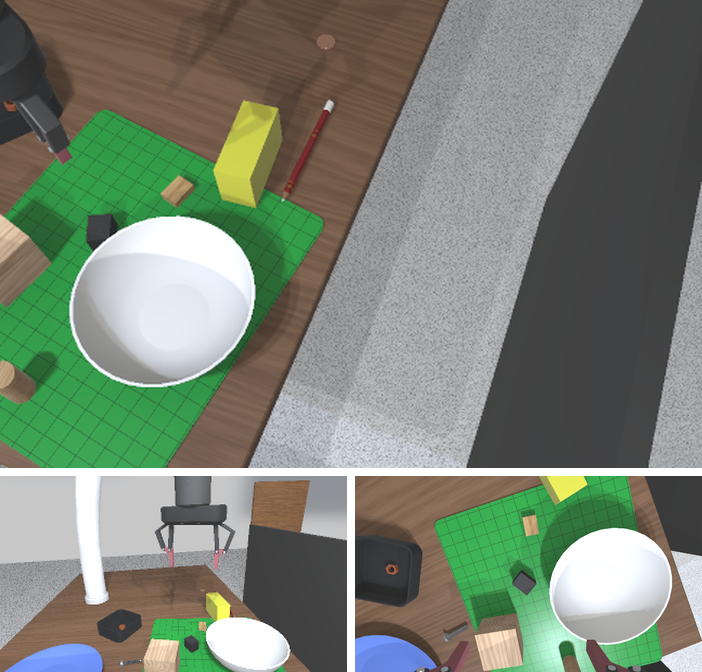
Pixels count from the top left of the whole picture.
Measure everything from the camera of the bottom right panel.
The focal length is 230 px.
**Question:** What's the distance between the bowl at column 610, row 586 and the tray at column 375, row 574?
**Answer:** 0.405 m

**Question:** Please determine how far apart the bolt at column 449, row 636 and the point at column 538, row 588 are.
**Answer:** 0.182 m

**Question:** Tell me how far into the scene the tray at column 375, row 574 sits, measured from the camera.
**Answer:** 0.388 m

**Question:** Camera-to-cube at column 500, row 642 range?
**Answer:** 0.348 m

**Question:** Need to know the nearer one: the point at column 453, row 484 or the point at column 568, row 487.
**Answer:** the point at column 568, row 487

**Question:** Please report the distance between the lens and the point at column 699, row 537.
**Answer:** 0.726 m

**Question:** Can you measure the cylinder at column 572, row 671 to the block at column 524, row 582?
**Answer:** 0.169 m

**Question:** Find the depth of the point at column 538, row 588.
**Answer:** 0.396 m

